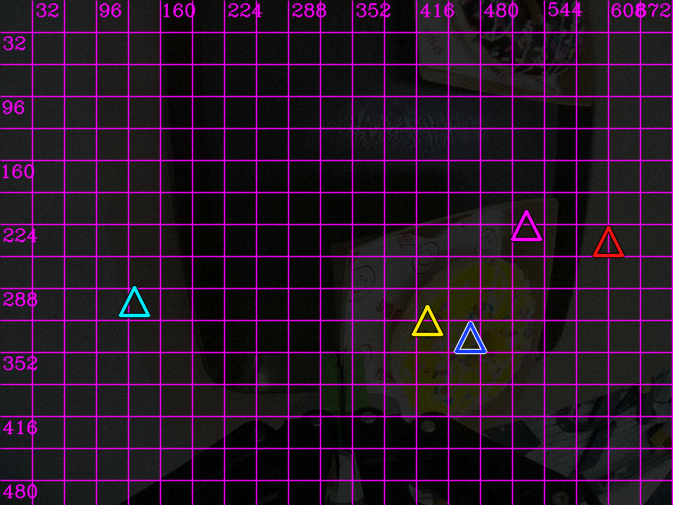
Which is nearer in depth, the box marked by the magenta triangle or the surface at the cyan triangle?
Looks like the box marked by the magenta triangle.
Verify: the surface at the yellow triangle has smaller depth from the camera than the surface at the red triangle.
Yep
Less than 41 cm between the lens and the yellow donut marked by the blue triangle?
Yep
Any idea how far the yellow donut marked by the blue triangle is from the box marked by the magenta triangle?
That's roughly 7.3 cm.
